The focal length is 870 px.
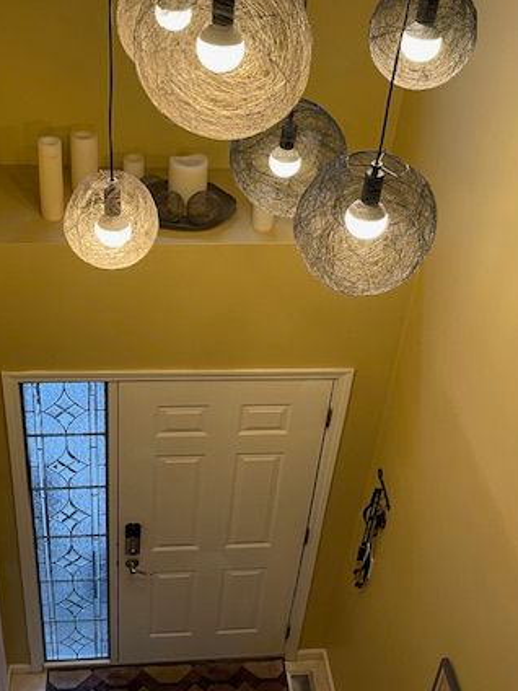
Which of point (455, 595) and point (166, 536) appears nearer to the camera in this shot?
point (455, 595)

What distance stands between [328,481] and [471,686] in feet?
4.85

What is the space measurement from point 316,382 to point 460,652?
1.37 metres

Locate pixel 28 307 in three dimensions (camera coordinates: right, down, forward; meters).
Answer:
(-0.98, -0.16, 3.67)

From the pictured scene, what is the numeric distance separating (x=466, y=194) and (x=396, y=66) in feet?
4.33

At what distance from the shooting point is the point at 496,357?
9.85 feet

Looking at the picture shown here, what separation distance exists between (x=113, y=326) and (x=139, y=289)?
23cm

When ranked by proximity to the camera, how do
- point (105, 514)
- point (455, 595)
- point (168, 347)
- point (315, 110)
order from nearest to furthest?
1. point (315, 110)
2. point (455, 595)
3. point (168, 347)
4. point (105, 514)

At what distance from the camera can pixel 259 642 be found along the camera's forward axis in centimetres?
520

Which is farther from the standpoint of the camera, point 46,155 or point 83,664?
point 83,664

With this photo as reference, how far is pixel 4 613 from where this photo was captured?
472cm

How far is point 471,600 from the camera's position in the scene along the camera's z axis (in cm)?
318

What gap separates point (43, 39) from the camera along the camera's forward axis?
11.8 feet

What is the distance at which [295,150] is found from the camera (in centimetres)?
213

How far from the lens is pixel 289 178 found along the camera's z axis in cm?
216

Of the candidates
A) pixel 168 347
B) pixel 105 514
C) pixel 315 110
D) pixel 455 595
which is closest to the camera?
pixel 315 110

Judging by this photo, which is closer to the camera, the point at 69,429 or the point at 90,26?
the point at 90,26

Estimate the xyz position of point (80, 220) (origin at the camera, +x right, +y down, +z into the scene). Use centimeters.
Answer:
(-49, -34, 237)

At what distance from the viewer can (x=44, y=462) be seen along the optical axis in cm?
433

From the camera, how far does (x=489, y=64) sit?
118 inches

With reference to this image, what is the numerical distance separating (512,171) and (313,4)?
4.20 ft

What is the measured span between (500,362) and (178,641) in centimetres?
298

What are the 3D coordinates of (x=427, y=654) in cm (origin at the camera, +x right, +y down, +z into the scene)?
(67, 123, 358)
